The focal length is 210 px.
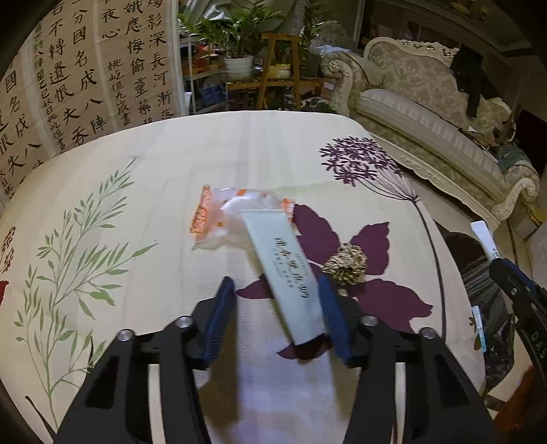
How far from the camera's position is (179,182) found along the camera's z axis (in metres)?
0.182

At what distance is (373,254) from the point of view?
144mm

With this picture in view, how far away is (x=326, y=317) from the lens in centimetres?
9.6

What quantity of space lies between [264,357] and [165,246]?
102mm

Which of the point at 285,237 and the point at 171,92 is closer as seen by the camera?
the point at 285,237

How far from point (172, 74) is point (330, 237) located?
968 millimetres

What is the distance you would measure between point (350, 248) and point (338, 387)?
8.9 centimetres

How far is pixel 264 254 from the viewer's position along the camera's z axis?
119 millimetres

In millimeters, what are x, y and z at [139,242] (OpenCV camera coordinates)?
(-106, 10, 139)

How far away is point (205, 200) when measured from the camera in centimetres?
15.1

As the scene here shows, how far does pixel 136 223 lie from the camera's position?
0.150m

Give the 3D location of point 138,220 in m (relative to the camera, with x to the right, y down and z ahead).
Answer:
(-0.118, -0.008, 0.152)

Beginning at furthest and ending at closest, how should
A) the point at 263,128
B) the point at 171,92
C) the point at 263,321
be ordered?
the point at 171,92
the point at 263,128
the point at 263,321

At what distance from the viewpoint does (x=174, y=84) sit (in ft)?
2.244

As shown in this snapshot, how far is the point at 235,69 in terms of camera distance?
0.815 m

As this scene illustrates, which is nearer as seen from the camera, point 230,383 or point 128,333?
point 128,333

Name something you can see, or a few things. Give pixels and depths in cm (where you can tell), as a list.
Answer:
- crumpled gold ball (345, 263): 12.3 cm
- cream cloth (171, 171): 19.2 cm
- clear orange-edged wrapper (226, 215)
- long white sachet (285, 273): 11.6 cm

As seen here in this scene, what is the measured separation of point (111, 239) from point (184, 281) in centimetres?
8.4
